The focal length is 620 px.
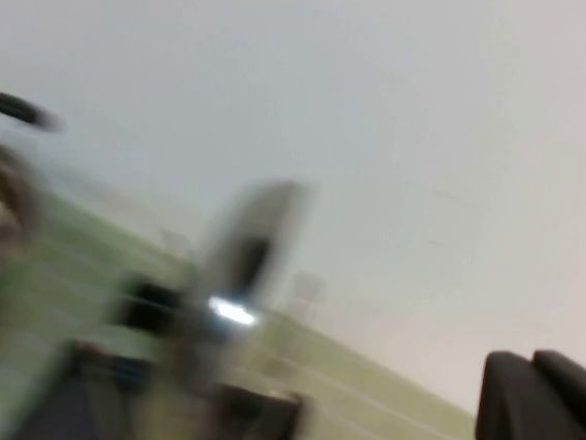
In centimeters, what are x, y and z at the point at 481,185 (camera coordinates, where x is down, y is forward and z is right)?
(-2.7, 49.5, 14.7)

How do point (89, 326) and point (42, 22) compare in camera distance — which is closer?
point (89, 326)

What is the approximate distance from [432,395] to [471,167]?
0.234 m

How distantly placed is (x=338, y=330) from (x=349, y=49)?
26.6 centimetres

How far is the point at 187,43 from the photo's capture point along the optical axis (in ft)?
1.852

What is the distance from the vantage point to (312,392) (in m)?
0.549

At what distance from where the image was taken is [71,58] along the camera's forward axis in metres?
0.629

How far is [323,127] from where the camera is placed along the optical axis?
1.751 feet

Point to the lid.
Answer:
[240,267]

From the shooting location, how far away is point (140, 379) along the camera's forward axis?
49.4 cm

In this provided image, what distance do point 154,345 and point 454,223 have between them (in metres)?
0.273

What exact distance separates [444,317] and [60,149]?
0.441 meters

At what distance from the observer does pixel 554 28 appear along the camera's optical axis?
1.381 ft

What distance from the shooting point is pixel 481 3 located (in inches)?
17.18

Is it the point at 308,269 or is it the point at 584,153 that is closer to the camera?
the point at 584,153

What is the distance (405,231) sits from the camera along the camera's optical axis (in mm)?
542

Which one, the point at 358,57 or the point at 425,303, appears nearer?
the point at 358,57

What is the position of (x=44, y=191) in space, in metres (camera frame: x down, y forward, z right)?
(-0.031, 0.678, -0.270)
